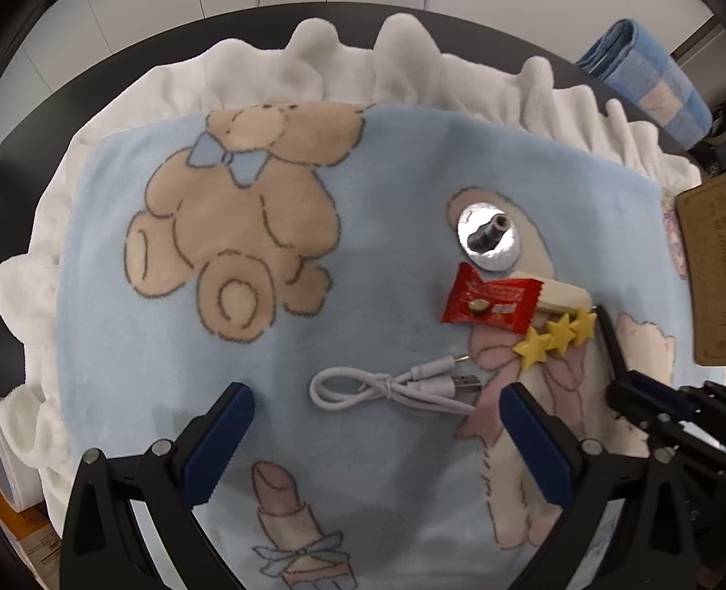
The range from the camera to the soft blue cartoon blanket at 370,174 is 13.3cm.
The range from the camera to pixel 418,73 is 13.9cm.
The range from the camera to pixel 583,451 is 5.7cm.
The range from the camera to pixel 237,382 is 11.2cm.
